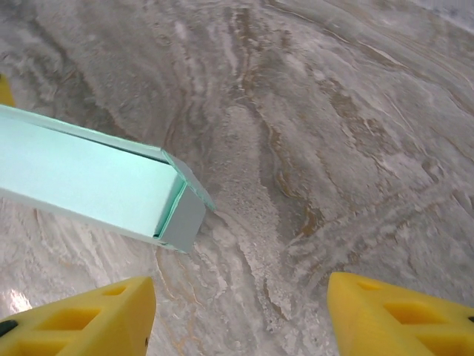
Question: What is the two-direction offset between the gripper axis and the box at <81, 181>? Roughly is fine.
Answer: Left 84 millimeters, up 5 millimeters

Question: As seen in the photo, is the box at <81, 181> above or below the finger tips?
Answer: Above

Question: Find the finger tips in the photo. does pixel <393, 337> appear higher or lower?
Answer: Lower

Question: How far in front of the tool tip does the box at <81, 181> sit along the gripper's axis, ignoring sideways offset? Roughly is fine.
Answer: 68 millimeters

